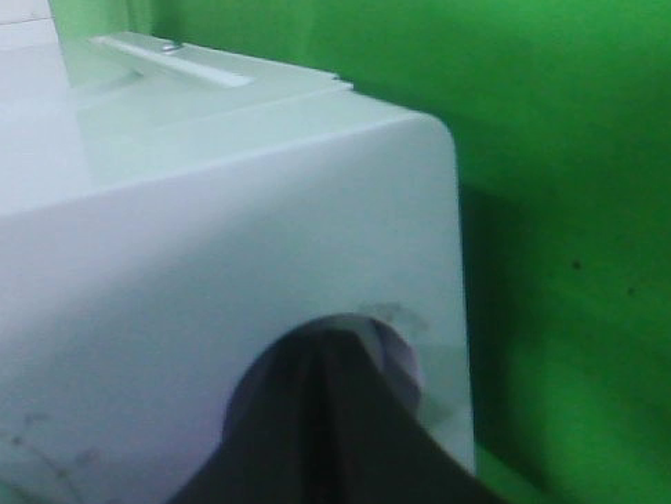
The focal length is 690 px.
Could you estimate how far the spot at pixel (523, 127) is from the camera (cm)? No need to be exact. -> 12cm
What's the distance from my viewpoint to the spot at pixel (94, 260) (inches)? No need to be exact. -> 3in
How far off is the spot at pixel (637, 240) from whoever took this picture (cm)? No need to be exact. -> 10cm
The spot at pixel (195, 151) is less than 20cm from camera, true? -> yes
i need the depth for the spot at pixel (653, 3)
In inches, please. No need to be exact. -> 4in
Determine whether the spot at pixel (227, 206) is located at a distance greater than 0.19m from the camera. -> no
